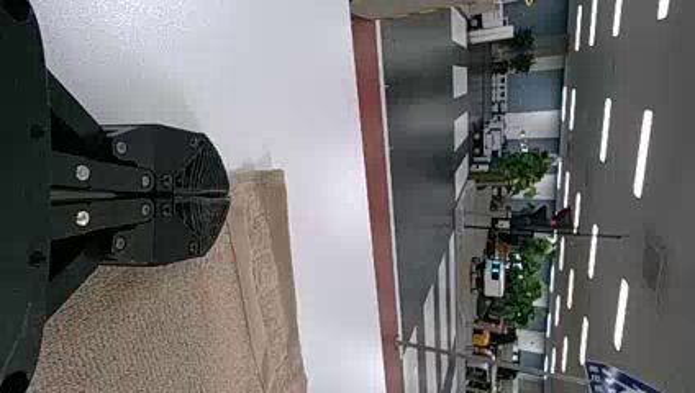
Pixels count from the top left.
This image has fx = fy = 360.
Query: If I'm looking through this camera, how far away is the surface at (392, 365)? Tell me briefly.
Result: Depth: 3.44 metres.
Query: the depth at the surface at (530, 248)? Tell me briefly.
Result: Around 12.65 metres.
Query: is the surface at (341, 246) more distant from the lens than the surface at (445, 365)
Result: no
